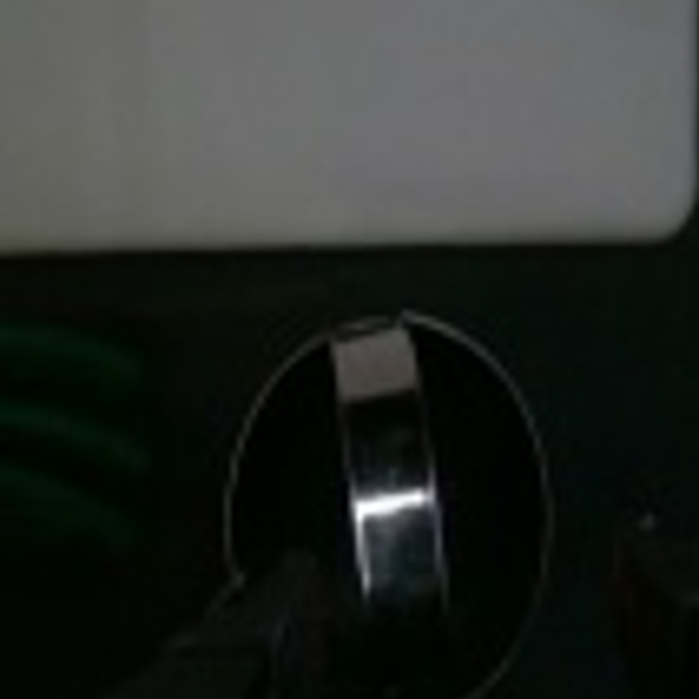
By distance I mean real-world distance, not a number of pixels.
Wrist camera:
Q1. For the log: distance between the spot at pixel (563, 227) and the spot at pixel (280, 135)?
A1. about 55 mm

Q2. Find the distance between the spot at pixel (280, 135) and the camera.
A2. about 196 mm

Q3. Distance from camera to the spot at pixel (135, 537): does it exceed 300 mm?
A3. no

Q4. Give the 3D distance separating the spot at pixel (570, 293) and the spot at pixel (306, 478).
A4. about 58 mm

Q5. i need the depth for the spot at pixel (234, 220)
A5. about 195 mm

